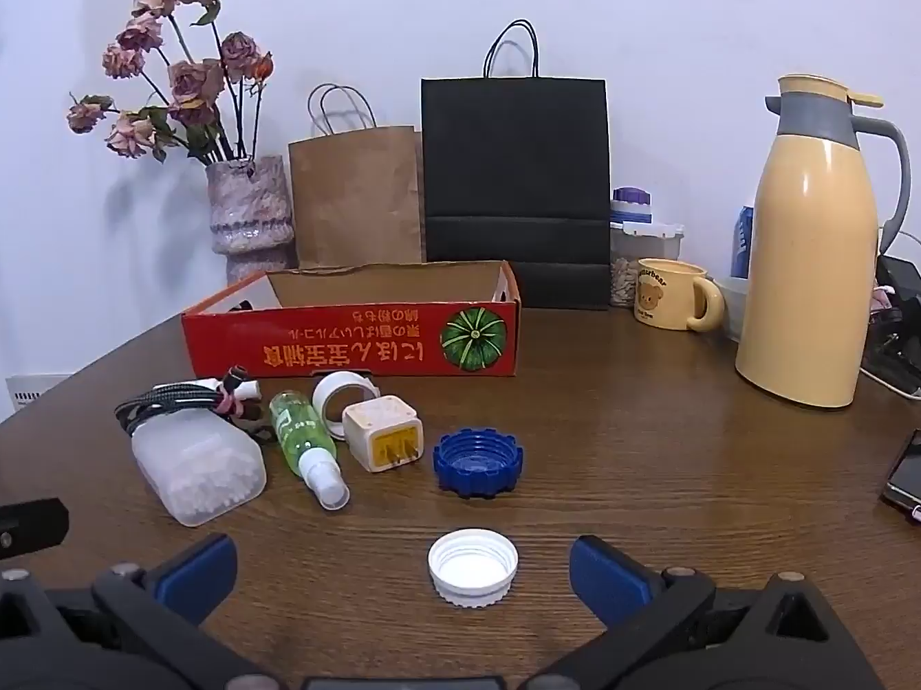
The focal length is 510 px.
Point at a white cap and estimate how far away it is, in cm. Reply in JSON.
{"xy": [473, 568], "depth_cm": 22.4}
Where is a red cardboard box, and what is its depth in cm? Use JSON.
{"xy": [349, 348], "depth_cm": 46.9}
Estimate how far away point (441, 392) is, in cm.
44.0
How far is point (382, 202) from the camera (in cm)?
70.9
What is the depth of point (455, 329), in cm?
44.7
